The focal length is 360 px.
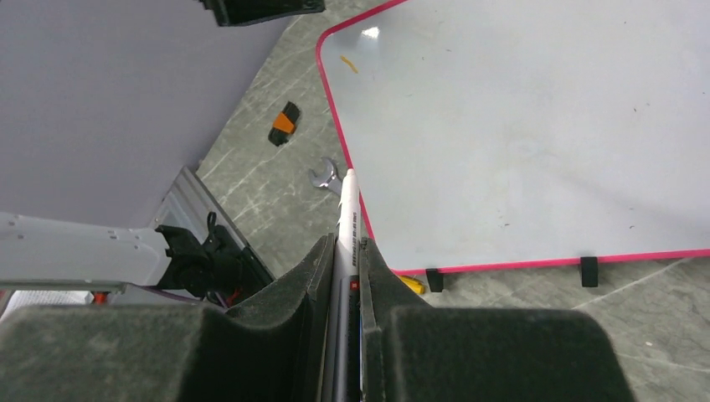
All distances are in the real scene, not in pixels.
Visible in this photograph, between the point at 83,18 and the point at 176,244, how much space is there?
1.194 ft

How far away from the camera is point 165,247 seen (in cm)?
47.7

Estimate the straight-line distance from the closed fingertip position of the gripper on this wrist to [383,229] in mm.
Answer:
270

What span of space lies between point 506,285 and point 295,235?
0.315 meters

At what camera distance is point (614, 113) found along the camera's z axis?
11.45 inches

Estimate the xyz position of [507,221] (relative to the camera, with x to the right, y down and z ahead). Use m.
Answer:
(0.143, 0.022, 0.355)

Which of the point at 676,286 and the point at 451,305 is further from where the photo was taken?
the point at 451,305

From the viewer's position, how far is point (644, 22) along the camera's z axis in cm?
26.5

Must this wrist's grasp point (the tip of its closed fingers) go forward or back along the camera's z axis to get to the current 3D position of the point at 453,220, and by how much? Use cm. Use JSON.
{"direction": "forward", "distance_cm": 22.9}

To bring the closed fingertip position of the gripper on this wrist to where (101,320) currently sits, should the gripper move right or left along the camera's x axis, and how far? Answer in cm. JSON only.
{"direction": "left", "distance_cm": 1.8}

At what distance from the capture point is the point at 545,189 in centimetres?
33.1

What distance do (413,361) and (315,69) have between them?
0.651 m

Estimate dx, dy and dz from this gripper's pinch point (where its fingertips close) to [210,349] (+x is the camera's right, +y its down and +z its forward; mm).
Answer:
(-10, -3, -112)

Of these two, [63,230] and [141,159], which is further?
[141,159]

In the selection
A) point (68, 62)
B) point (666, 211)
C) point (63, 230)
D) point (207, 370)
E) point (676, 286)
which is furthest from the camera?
point (68, 62)

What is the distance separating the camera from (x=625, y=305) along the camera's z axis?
33.5cm

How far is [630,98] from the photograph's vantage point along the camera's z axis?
0.283 m

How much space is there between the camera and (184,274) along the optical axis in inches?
19.53

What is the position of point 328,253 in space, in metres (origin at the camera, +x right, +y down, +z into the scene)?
(-0.011, 0.018, 0.122)

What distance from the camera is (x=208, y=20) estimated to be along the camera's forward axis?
64.0 cm

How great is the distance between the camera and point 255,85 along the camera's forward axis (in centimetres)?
70.9

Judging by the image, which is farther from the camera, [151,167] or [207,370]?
[151,167]

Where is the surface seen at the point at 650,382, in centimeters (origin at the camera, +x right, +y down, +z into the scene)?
(25.3, 16.0, 31.4)

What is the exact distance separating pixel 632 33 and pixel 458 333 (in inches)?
13.27

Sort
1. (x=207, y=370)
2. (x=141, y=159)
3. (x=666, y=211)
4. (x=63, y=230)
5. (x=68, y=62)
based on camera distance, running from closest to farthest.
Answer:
(x=207, y=370) < (x=666, y=211) < (x=63, y=230) < (x=68, y=62) < (x=141, y=159)

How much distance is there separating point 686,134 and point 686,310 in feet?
0.508

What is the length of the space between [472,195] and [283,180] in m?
0.345
